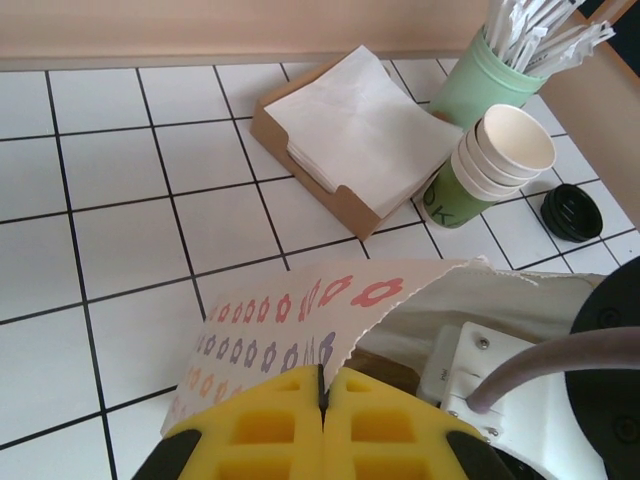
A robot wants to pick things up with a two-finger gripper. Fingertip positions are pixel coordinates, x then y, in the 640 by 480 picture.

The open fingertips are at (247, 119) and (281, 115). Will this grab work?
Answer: Yes

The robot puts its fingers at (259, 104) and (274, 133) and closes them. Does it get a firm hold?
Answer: No

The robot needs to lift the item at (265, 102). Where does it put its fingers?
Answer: [[251, 118], [278, 116]]

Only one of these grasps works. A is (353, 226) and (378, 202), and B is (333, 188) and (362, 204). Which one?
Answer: A

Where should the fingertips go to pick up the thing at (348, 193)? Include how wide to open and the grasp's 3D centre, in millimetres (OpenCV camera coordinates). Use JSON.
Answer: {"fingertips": [[330, 180], [386, 232]], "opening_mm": 88, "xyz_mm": [45, -40, 447]}

